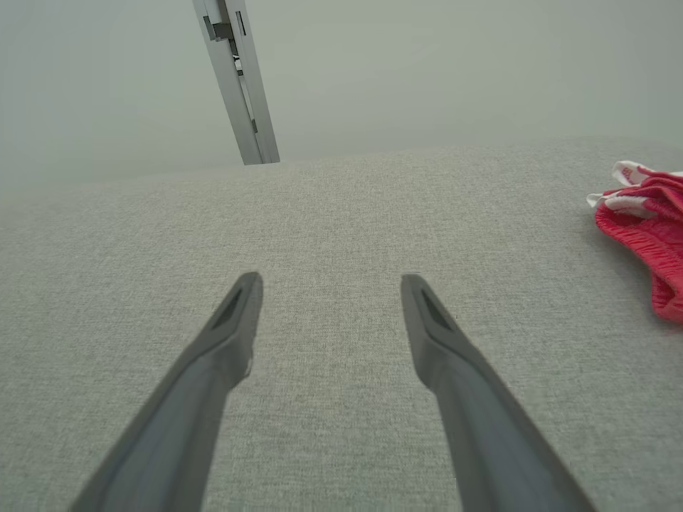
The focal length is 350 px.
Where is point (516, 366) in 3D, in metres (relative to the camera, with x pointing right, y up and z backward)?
(0.083, -0.053, -0.173)

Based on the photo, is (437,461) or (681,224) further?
(681,224)

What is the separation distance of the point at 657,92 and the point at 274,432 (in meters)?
0.815

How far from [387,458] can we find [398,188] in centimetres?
22.0

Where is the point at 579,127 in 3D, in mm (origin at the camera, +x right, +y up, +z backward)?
(432, 234, -654)

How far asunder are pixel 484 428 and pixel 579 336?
5.98 inches

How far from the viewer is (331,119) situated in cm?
65.2

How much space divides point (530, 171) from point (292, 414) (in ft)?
0.936

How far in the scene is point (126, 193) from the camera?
372 millimetres

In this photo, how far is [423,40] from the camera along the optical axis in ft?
1.866

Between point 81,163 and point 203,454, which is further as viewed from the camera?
point 81,163

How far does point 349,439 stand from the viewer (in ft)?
0.504

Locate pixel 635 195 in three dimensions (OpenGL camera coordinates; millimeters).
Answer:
(171, 35, -210)

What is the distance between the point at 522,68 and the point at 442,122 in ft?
0.481

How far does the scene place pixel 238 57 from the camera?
1.940 ft

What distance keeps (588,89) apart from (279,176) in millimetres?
583

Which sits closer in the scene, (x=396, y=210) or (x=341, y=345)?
(x=341, y=345)

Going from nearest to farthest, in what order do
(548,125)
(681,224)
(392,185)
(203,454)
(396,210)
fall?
(203,454) < (681,224) < (396,210) < (392,185) < (548,125)

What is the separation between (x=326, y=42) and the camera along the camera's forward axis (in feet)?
1.873

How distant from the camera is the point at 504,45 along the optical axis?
1.877 feet

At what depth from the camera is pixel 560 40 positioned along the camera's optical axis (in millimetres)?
567

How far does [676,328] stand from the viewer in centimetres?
18.2

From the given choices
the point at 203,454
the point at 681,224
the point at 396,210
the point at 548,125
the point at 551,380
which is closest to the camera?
the point at 203,454
